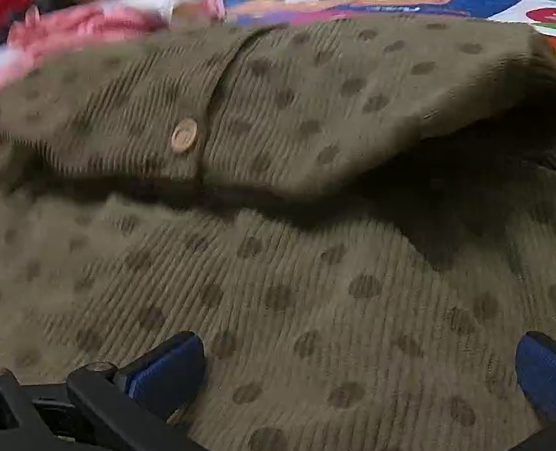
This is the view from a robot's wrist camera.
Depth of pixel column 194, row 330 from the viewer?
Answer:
About 6.2 inches
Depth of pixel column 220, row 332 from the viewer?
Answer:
About 6.1 inches
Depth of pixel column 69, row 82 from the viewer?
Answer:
About 9.3 inches
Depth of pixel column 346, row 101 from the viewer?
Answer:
About 7.1 inches
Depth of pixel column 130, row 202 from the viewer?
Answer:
About 8.2 inches
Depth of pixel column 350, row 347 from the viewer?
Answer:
About 5.4 inches
